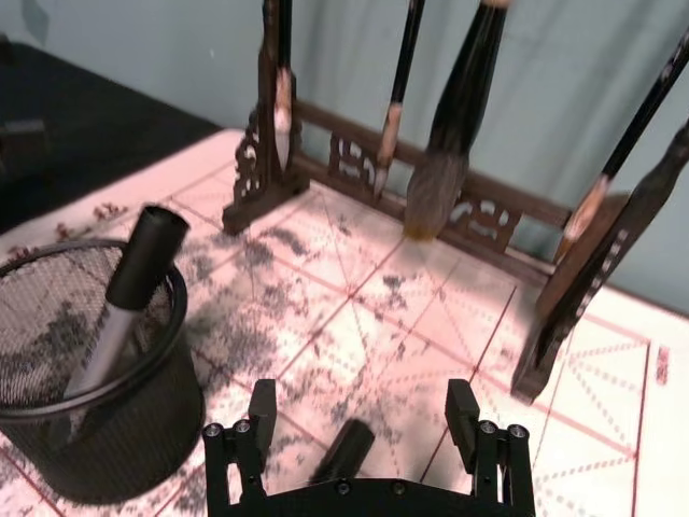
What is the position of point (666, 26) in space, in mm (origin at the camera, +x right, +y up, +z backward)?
(198, 142, -257)

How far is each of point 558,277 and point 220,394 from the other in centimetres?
21.4

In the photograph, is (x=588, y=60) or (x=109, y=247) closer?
(x=109, y=247)

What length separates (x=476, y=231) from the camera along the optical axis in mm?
279

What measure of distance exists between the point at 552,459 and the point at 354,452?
0.380 ft

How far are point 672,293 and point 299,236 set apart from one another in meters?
0.303

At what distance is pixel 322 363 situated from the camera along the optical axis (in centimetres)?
27.0

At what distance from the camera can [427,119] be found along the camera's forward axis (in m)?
0.368

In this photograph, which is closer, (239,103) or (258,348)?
(258,348)

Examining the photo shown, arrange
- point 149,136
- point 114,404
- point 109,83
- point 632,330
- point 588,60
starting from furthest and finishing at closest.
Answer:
point 109,83 → point 149,136 → point 632,330 → point 588,60 → point 114,404

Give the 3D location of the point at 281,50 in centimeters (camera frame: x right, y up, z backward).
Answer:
(-3.9, 13.5, -27.2)

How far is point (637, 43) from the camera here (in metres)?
0.268

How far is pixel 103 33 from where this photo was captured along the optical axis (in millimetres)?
530

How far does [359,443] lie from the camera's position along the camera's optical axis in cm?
22.1

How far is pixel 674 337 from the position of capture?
12.24 inches

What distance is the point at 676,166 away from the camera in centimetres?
19.6

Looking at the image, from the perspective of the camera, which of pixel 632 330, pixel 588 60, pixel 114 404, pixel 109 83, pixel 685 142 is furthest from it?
pixel 109 83

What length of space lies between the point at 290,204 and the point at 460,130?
0.202m

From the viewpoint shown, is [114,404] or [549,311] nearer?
[114,404]

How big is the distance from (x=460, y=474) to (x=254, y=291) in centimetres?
17.8

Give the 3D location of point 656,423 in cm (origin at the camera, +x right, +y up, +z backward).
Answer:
(19.4, -10.2, -25.9)

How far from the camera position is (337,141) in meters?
0.305

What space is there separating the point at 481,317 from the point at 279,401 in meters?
0.159
